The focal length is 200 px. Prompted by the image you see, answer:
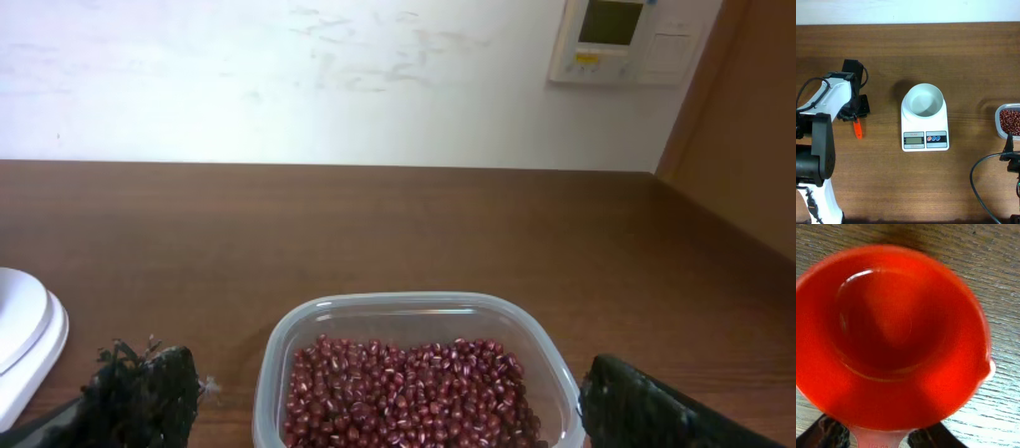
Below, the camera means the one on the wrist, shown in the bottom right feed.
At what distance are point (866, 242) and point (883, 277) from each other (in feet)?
0.05

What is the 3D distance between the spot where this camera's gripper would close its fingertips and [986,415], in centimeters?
5.1

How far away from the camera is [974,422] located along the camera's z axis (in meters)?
0.10

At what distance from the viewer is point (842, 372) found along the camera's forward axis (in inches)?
3.07

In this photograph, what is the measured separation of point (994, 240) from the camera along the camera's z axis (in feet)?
0.24

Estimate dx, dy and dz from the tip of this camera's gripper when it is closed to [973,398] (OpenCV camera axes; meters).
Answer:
(0.043, -0.005, 0.004)

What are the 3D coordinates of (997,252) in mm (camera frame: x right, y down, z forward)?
(31, -29, 74)

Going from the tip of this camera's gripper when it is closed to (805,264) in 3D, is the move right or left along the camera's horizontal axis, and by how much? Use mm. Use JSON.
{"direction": "left", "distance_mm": 26}

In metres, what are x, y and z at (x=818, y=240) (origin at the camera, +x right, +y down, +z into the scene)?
(-0.032, -0.035, 0.070)

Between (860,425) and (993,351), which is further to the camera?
(993,351)

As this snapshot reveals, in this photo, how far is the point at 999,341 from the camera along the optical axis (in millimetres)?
88

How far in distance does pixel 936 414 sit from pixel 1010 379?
0.04 m

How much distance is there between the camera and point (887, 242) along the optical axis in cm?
7.1

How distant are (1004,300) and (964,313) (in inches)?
0.80

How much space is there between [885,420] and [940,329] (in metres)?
0.04

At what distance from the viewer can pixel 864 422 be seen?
70 mm

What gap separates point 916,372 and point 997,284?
0.147 feet

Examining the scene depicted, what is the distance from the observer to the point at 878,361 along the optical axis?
0.08 m

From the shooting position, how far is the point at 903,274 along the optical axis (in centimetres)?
7.0

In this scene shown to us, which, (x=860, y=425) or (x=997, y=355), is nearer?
(x=860, y=425)

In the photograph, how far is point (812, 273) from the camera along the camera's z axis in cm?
6.3

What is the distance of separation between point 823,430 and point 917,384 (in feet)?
0.12

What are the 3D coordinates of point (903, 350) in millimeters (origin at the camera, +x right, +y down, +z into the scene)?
(-2, 6, 82)
